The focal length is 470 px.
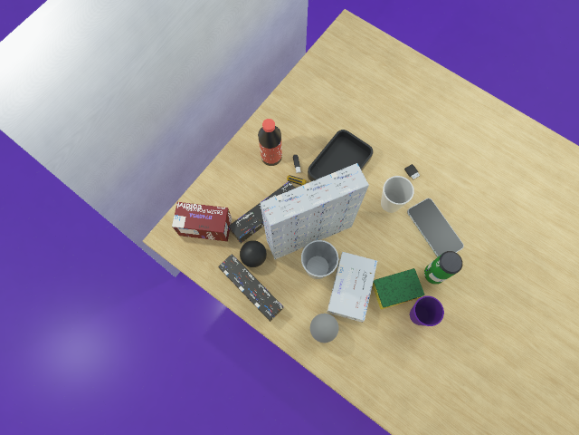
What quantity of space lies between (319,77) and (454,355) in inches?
32.64

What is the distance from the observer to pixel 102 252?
82.39 inches

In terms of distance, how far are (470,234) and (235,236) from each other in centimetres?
60.4

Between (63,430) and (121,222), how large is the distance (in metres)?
1.045

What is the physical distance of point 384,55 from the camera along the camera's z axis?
1388 mm

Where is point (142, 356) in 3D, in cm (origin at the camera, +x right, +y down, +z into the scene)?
(-60.8, 57.4, 195.3)

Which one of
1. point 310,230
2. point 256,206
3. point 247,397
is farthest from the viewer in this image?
point 247,397

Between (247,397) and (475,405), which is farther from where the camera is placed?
(247,397)

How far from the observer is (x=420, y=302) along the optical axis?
111.4 cm

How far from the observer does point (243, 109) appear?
1.616 m

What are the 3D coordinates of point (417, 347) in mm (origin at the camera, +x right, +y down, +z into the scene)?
(306, 310, 1127)

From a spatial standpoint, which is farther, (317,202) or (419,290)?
(419,290)

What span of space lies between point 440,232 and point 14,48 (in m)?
0.990

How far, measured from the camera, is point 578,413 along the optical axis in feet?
3.543

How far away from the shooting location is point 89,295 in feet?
6.667

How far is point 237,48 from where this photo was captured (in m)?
1.335

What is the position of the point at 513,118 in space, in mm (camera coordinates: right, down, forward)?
(627, -277, 1321)

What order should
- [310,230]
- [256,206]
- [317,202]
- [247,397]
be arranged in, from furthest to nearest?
[247,397] > [256,206] > [310,230] > [317,202]

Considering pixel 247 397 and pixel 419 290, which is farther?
pixel 247 397

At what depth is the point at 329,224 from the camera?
3.616 ft

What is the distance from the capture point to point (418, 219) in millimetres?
1219

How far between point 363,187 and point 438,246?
363 mm

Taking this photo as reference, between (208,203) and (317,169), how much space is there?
306 millimetres
